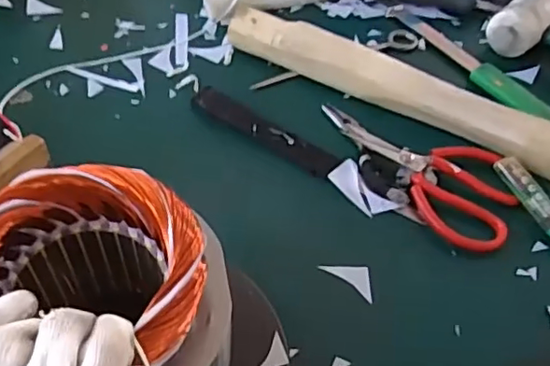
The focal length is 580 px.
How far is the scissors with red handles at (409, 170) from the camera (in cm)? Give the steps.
Opposite edges: (322, 107), (500, 159)
Physical size across the line of sight ≈ 16.1 cm
Size in pixels = √((500 - 322)² + (159 - 107)²) = 185 px
Distance from the camera = focal length · physical size / size in pixels = 580 · 16.1 / 185 = 50.5 cm
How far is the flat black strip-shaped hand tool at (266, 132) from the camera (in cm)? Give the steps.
Opposite edges: (194, 94), (333, 170)
Physical size across the line of sight ≈ 14.3 cm
Size in pixels = √((333 - 194)² + (170 - 94)²) = 158 px
Distance from the camera = focal length · physical size / size in pixels = 580 · 14.3 / 158 = 52.5 cm
